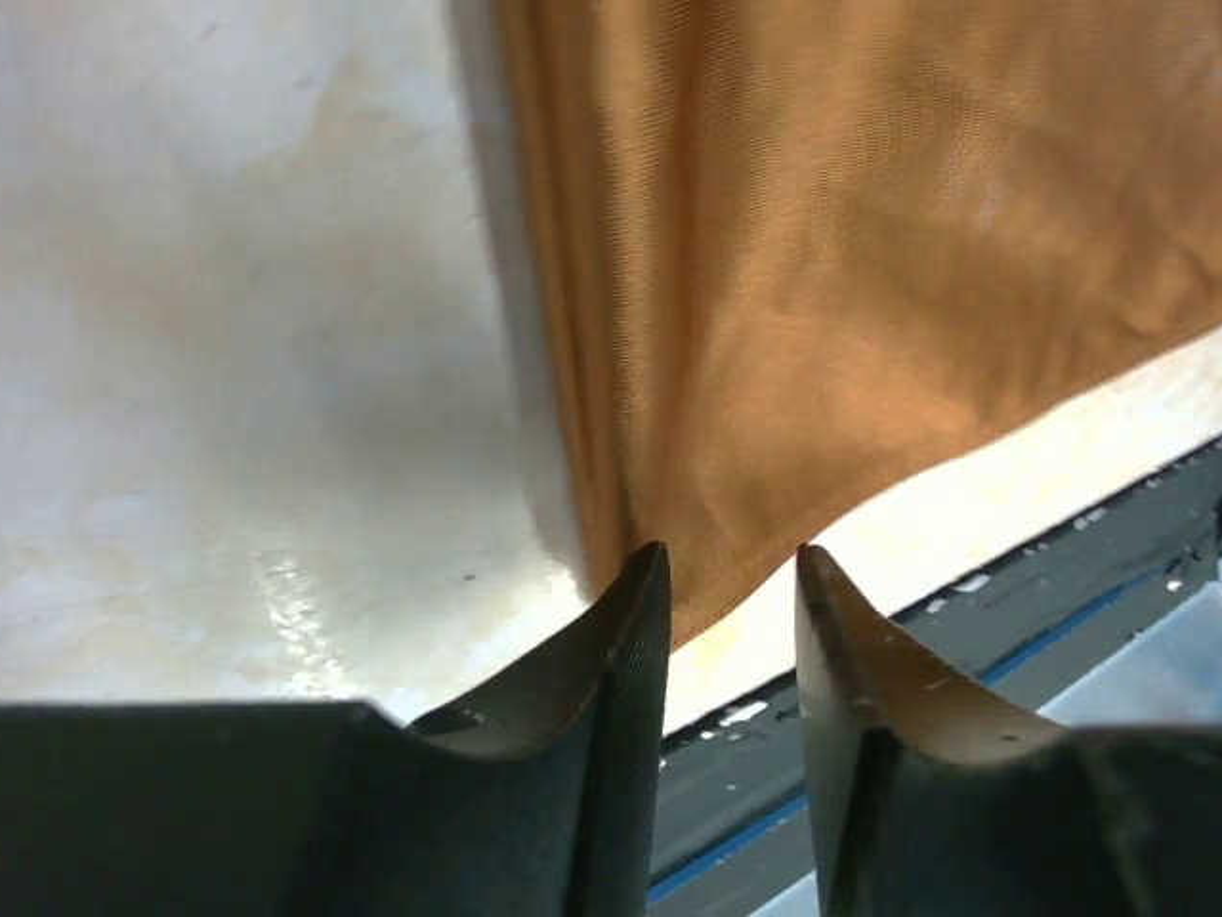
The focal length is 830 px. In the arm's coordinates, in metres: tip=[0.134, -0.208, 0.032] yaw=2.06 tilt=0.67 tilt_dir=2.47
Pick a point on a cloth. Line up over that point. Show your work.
Cloth: pixel (896, 211)
Spot straight below the gripper: (676, 511)
Error right in the picture ≈ 0.053 m
Error up in the picture ≈ 0.049 m
Picture right, in the arm's axes = (cos(yaw), sin(yaw)) = (cos(2.06), sin(2.06)) = (-0.470, 0.883)
Picture up, in the arm's axes = (-sin(yaw), cos(yaw)) = (-0.883, -0.470)
Move = error right × picture right + error up × picture up = 0.053 × (-0.470, 0.883) + 0.049 × (-0.883, -0.470) = (-0.068, 0.024) m
New position = tip + move = (0.134, -0.208) + (-0.068, 0.024) = (0.066, -0.184) m
Length of the move = √((-0.068)² + 0.024²) = 0.072 m
Lined up before moving (within 0.02 m)? 0.072 ≥ 0.02, so no
